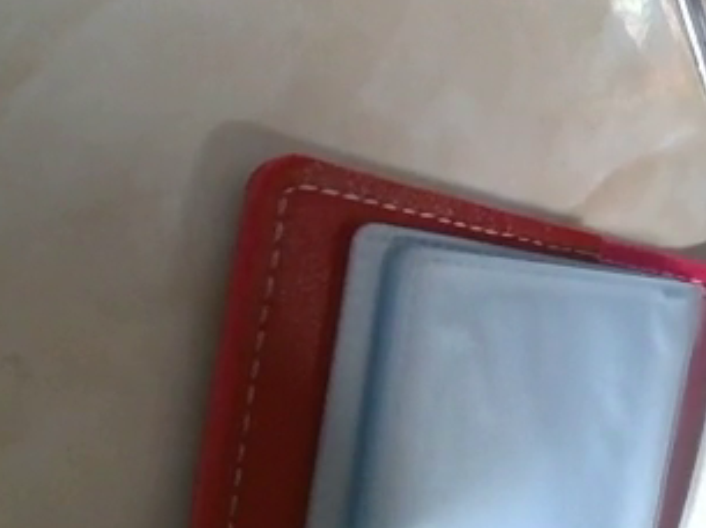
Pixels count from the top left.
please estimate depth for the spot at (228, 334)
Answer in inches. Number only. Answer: 3.9
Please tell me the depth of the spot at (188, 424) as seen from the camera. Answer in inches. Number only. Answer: 3.9
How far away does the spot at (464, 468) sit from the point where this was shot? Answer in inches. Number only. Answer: 4.5
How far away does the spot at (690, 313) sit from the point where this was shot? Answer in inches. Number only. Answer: 5.2
